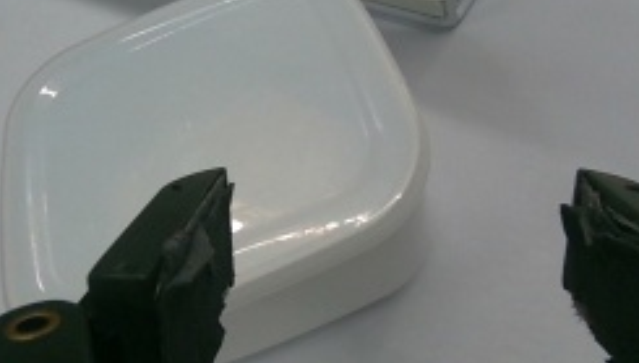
Give me the depth of the container at (220, 139).

0.167 metres

Find the real distance, not the image one, between point (306, 163) and the container at (220, 139).

0.029 metres

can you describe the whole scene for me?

a shiny white lidded container with rounded corners takes up the left side, resting on a plain whitish surface. two dark gripper jaws with worn, ragged edges reach in from the bottom left and the right. at the top, the corner of another object with a clear, shiny rim is partly cut off by the frame.

Straight-line distance, point (580, 32) to point (507, 207)?

0.086 metres

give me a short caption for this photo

open gripper jaws over a glossy white container on a pale surface.

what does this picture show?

a glossy white container with rounded corners sits on a pale surface, with the two dark jaws of a gripper in the foreground.

